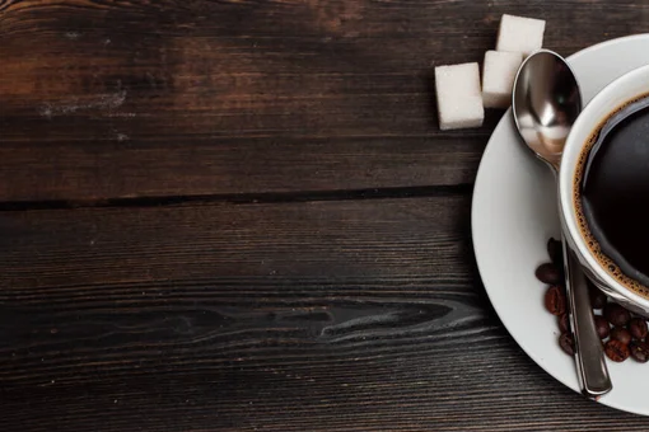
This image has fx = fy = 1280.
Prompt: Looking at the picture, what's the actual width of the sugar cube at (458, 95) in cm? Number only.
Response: 1.6

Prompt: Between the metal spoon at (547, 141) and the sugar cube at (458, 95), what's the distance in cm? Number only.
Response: 4.3

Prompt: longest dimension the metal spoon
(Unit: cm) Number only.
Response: 12.8

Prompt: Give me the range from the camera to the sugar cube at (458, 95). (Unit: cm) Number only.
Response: 48.7

